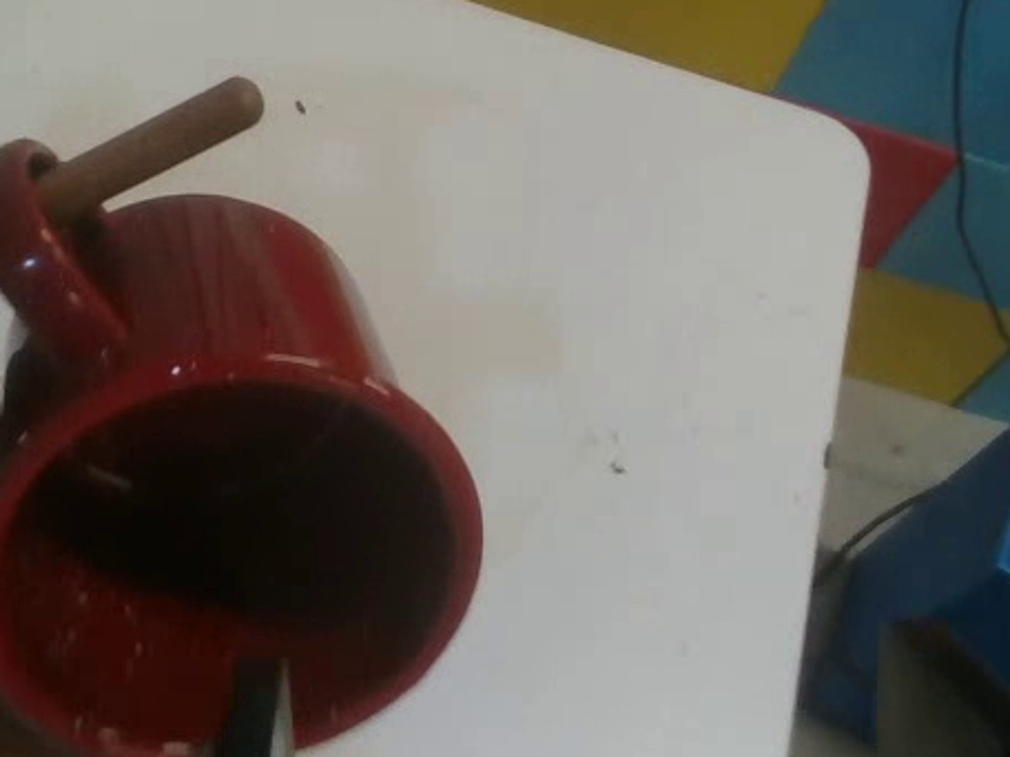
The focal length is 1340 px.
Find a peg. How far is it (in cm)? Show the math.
Pixel: (149, 147)
Edges: (43, 203), (259, 95)
Size in the image = √((259 − 43)² + (203 − 95)²) = 241 px
Actual size ≈ 4.5 cm
Depth = focal length × actual size ÷ size in the image = 1340 × 4.5 ÷ 241 = 25.0 cm
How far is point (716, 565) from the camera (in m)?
0.557
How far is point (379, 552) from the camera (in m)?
0.315
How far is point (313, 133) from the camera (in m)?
0.631
